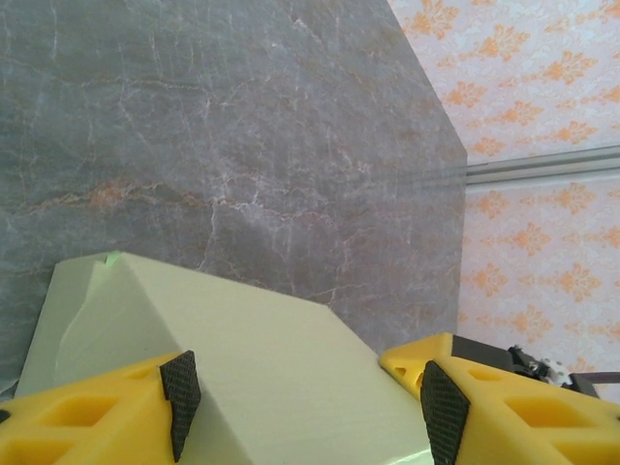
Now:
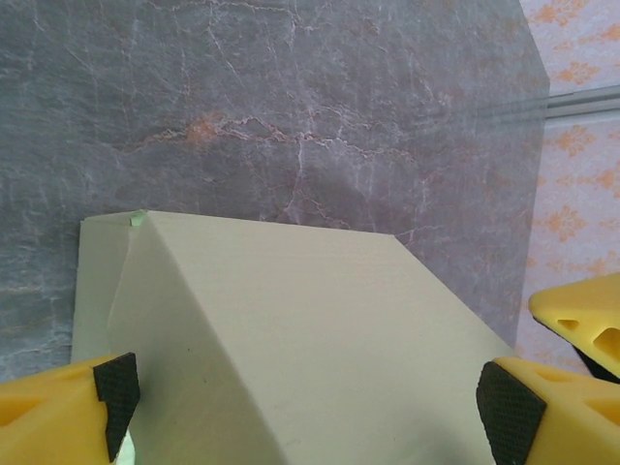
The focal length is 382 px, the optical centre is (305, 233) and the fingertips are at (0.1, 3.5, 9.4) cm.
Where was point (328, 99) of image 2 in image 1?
[244, 167]
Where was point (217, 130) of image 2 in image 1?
[123, 194]
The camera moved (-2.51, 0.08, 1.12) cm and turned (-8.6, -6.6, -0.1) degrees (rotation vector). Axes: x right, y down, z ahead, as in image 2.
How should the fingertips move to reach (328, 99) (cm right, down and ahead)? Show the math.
Match in image 1: (244, 167)
Lens distortion: small
With the camera's turn undone = (244, 167) rotated by (8.6, 6.6, 0.1) degrees = (287, 107)
Shift in x = 287 − 328 = -41 px
Pixels from centre = 287 − 305 = -18 px
Depth = (focal length × move right − pixels from centre × move ahead) / shift = (382 × (-2.51) − (-18) × 1.12) / (-41) = (-958.82 − (-20.16)) / (-41) = -938.66 / (-41) = 22.9 cm
Right of the camera = (x − centre x) × depth / focal length = (328 − 305) × 22.9 / 382 = 1.4 cm
Down from the camera = (y − centre y) × depth / focal length = (99 − 233) × 22.9 / 382 = -8.0 cm
Offset = (right, down, depth) − fingertips = (1.4, -8.0, 22.9) − (0.1, 3.5, 9.4) = (1.3, -11.5, 13.5) cm
Between the fingers? no
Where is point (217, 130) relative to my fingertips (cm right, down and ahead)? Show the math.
Match in image 1: (123, 194)
Lens distortion: small
With the camera's turn undone = (123, 194) rotated by (8.6, 6.6, 0.1) degrees = (171, 138)
Shift in x = 171 − 217 = -46 px
Pixels from centre = 171 − 305 = -134 px
Depth = (focal length × move right − pixels from centre × move ahead) / shift = (382 × (-2.51) − (-134) × 1.12) / (-46) = (-958.82 − (-150.08)) / (-46) = -808.74 / (-46) = 17.6 cm
Right of the camera = (x − centre x) × depth / focal length = (217 − 305) × 17.6 / 382 = -4.1 cm
Down from the camera = (y − centre y) × depth / focal length = (130 − 233) × 17.6 / 382 = -4.7 cm
Offset = (right, down, depth) − fingertips = (-4.1, -4.7, 17.6) − (0.1, 3.5, 9.4) = (-4.2, -8.2, 8.2) cm
Between the fingers? no
